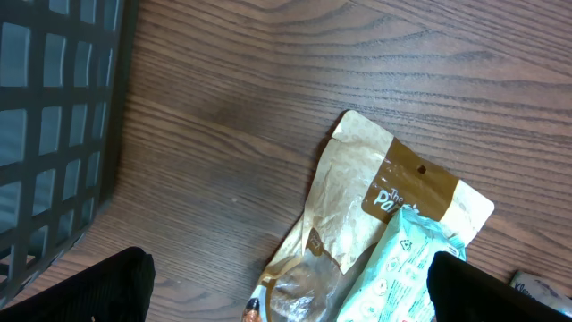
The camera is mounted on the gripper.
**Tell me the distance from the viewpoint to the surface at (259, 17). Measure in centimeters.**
Around 22.5 cm.

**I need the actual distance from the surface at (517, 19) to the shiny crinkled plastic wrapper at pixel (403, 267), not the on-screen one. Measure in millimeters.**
They're about 204 mm apart.

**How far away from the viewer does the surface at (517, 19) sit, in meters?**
It's roughly 0.215 m from the lens.

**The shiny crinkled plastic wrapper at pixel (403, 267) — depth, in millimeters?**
Estimated at 213 mm.

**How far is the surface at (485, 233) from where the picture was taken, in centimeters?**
About 25.3 cm from the camera.

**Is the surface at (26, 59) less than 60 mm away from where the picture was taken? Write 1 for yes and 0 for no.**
0

